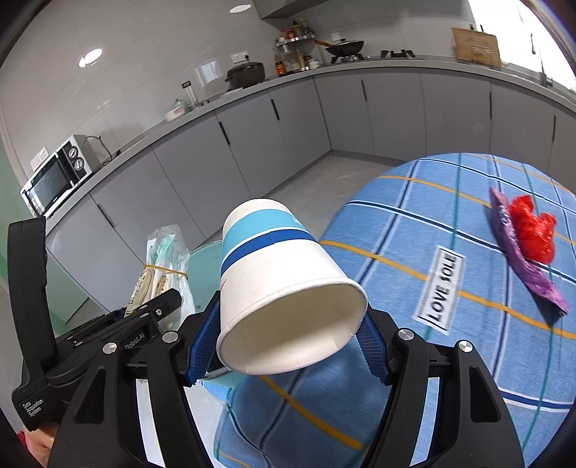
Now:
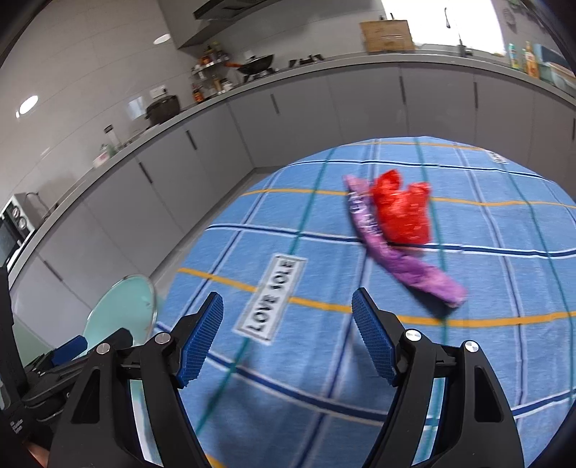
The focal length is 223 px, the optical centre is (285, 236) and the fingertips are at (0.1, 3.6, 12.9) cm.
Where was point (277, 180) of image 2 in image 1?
[418, 171]
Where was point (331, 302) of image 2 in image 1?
[490, 300]
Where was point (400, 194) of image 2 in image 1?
[538, 219]
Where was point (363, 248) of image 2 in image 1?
[504, 256]
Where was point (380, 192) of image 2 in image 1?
[524, 212]
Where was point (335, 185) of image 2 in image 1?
[472, 191]
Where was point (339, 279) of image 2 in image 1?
[492, 280]
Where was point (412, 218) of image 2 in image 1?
[548, 242]
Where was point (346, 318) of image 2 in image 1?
[502, 315]
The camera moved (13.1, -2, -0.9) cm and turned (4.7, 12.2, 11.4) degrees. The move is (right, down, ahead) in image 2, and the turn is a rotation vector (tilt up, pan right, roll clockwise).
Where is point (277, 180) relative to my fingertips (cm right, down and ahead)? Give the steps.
In image 1: (418, 171)
Lens distortion: too large to triangulate
Estimated depth ≈ 34.6 cm
Right of the camera ≈ -1.2 cm
Down from the camera ≈ -8.9 cm
Offset = (right, down, depth) − fingertips = (-1.2, -8.9, 34.6) − (0.1, 3.6, 12.9) = (-1.3, -12.5, 21.7) cm
Is that point where the fingertips would close? no
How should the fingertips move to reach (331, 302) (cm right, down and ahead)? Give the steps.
In image 1: (490, 300)
Lens distortion: too large to triangulate
Estimated depth ≈ 17.9 cm
Right of the camera ≈ 3.9 cm
Down from the camera ≈ 5.6 cm
Offset = (right, down, depth) − fingertips = (3.9, 5.6, 17.9) − (0.1, 3.6, 12.9) = (3.8, 2.0, 5.0) cm
Is that point where the fingertips would close? no
